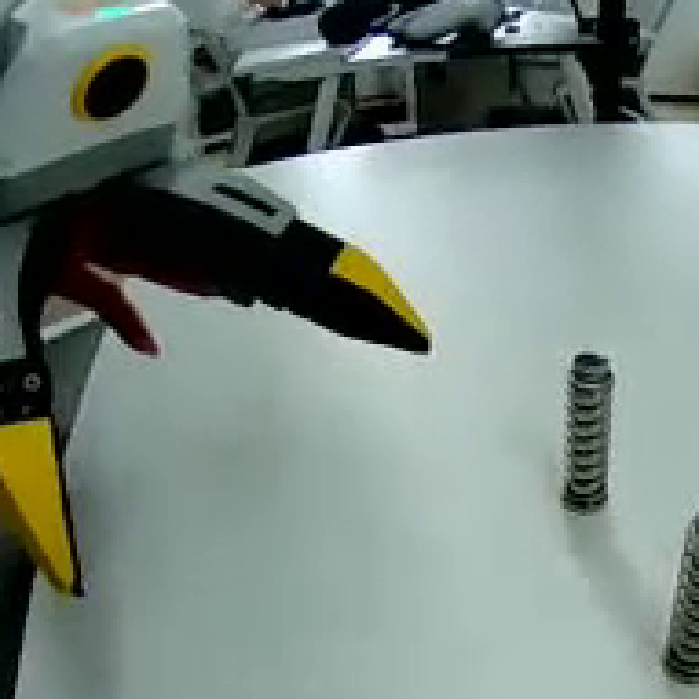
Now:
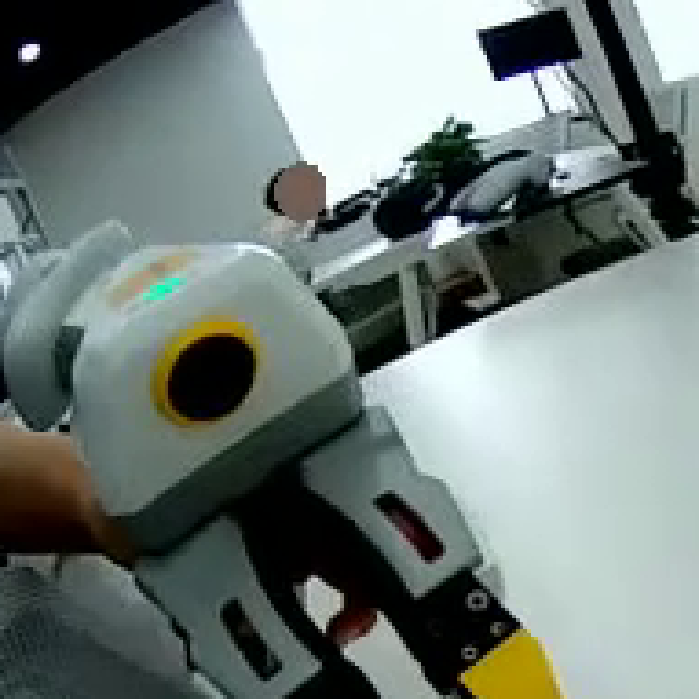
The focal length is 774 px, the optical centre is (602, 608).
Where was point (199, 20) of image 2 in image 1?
out of view
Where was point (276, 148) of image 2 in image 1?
out of view
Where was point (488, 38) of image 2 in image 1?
out of view
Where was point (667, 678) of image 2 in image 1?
[395, 565]
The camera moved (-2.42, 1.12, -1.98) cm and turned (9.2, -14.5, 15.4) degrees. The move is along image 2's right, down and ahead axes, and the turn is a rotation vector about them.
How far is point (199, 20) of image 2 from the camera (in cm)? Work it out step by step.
In image 1: out of view, so can't triangulate
Depth ≈ 295.1 cm
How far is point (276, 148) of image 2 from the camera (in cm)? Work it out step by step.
In image 1: out of view, so can't triangulate
Depth ≈ 348.9 cm
